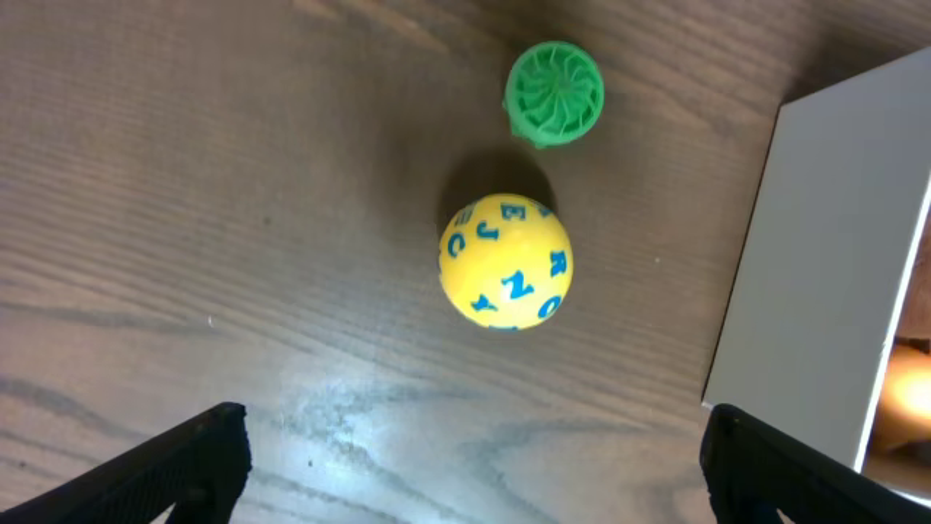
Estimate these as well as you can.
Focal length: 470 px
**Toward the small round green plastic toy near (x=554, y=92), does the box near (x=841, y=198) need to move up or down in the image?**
Up

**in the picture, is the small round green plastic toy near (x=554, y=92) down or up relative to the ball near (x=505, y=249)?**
Up

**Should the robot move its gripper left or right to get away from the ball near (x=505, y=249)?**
Left

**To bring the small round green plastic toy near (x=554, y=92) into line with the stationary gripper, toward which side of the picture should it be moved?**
Left

